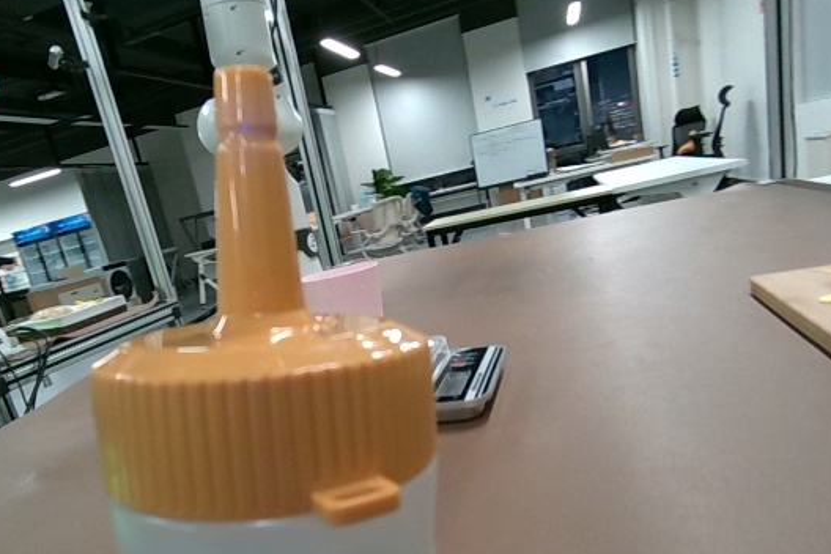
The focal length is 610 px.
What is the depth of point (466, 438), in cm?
44.1
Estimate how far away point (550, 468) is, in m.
0.370
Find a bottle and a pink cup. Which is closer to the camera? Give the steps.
Bottle: pixel (268, 433), depth ≈ 7.4 cm
Pink cup: pixel (348, 288), depth ≈ 51.4 cm
Depths: 7.4 < 51.4
Closer: bottle
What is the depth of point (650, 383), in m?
0.461
